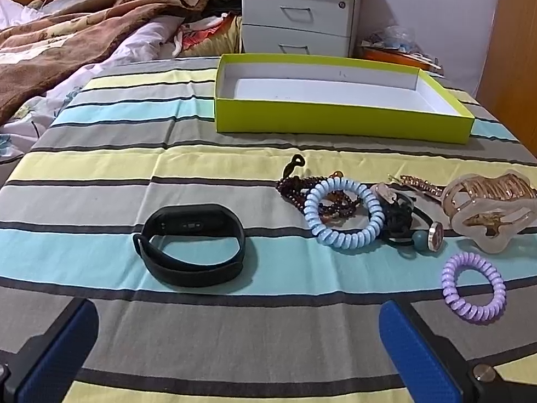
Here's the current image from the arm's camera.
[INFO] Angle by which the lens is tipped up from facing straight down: 49°
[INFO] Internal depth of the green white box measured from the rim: 3.1 cm
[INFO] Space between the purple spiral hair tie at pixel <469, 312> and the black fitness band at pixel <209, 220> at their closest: 12.3 cm
